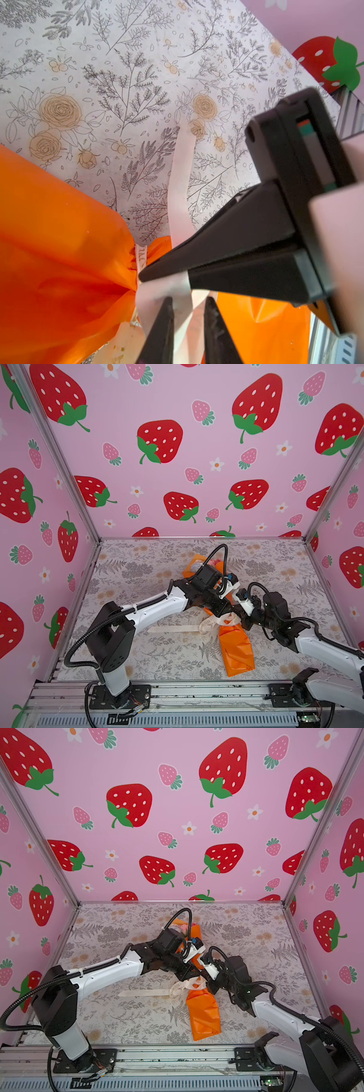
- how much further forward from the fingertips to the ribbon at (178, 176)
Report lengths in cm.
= 17.6
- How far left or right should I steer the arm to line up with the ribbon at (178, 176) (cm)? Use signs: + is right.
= -1.1
